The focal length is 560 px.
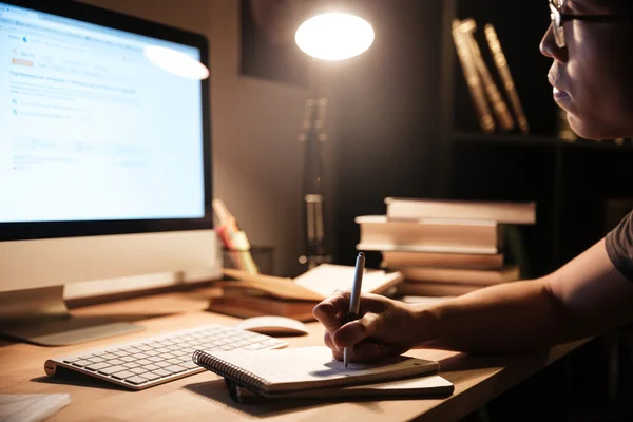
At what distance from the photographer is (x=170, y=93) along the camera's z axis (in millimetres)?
1063

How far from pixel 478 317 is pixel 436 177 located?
2.26ft

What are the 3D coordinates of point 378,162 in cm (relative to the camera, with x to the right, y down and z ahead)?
(17, -13, 156)

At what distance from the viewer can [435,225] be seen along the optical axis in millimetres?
1188

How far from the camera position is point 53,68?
872 mm

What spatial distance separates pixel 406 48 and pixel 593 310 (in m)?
0.92

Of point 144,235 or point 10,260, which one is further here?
point 144,235

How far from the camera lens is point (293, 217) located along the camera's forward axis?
173 centimetres

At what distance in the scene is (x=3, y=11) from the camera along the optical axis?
815 millimetres

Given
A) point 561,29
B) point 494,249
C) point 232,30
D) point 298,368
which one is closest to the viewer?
point 298,368

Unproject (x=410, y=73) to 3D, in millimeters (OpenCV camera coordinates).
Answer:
(257, -375, 1532)

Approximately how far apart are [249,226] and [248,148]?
22cm

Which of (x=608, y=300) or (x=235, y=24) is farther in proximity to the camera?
(x=235, y=24)

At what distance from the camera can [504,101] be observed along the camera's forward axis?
1688 mm

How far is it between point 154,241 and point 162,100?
10.3 inches

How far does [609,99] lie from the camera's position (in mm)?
760

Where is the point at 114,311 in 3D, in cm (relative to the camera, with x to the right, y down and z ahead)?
(-39, 20, 110)

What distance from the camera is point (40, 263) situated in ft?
2.80

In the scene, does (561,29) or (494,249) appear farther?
(494,249)

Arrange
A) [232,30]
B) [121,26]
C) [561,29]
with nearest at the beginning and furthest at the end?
1. [561,29]
2. [121,26]
3. [232,30]

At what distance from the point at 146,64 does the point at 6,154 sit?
0.99 ft

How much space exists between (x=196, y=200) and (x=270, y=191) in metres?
0.53

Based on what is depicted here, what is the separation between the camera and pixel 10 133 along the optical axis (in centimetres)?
82
